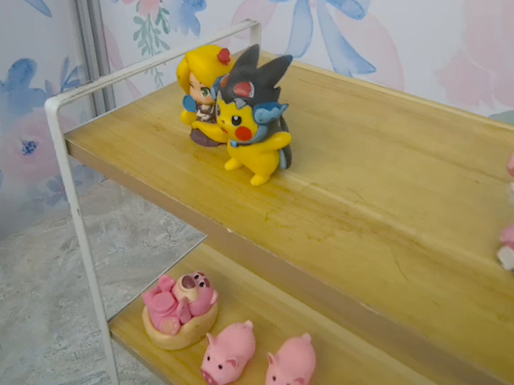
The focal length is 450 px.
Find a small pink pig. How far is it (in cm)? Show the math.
Position in the image: (232, 346)
Opposite edges: (204, 358), (255, 350)
Size in pixels = sqrt((255 - 204)**2 + (358 - 350)**2) = 52 px
Physical size ~ 3.8 cm
Depth = focal length * physical size / size in pixels = 450 * 3.8 / 52 = 32.9 cm
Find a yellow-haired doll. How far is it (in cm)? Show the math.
Position in the image: (205, 63)
Opposite edges: (201, 145), (204, 46)
Size in pixels = sqrt((204 - 201)**2 + (145 - 46)**2) = 99 px
Physical size ~ 5.7 cm
Depth = focal length * physical size / size in pixels = 450 * 5.7 / 99 = 25.9 cm
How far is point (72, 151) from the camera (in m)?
0.28
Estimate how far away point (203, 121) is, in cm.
27.5
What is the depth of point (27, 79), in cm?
69.7
